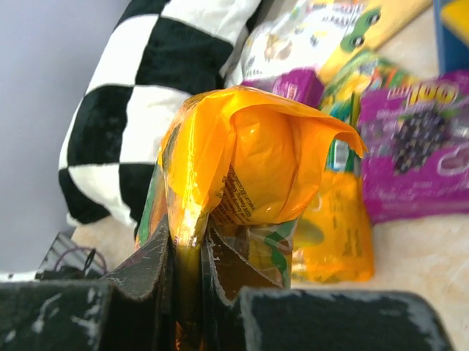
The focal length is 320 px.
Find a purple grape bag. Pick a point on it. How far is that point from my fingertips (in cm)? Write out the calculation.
Where the fingertips would meet: pixel (190, 221), depth ≈ 14.9 cm
Purple grape bag: pixel (434, 123), depth ≈ 33.8 cm
Ahead = object depth - fingertip depth = 33.8 - 14.9 = 18.9 cm
Right of the fingertips ≈ 25.9 cm
Down from the fingertips ≈ -7.8 cm
Distance = √(ahead² + right² + down²) = √(18.9² + 25.9² + (-7.8)²) = 33.0 cm
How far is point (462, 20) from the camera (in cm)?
29.1
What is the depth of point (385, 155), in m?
0.359
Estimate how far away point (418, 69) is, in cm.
44.4
